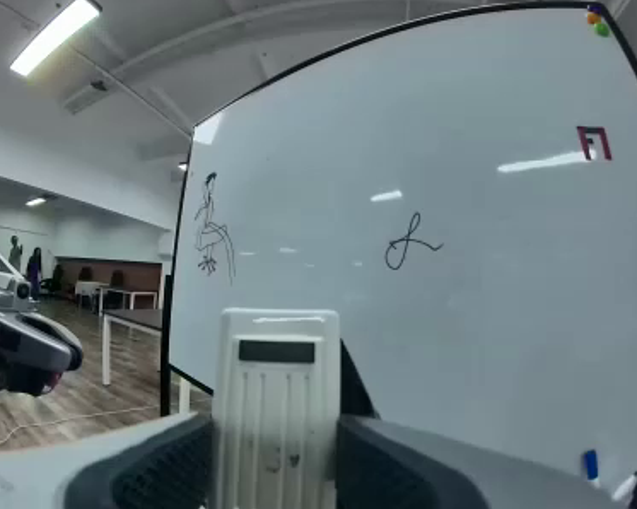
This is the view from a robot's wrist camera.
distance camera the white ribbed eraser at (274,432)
Roughly 3.3 in.
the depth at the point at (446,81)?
Roughly 17.3 in.
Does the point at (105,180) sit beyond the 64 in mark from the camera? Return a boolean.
True
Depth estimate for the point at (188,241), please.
Roughly 31.0 in.
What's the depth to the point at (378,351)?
Roughly 16.7 in.
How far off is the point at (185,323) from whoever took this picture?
Roughly 29.0 in.
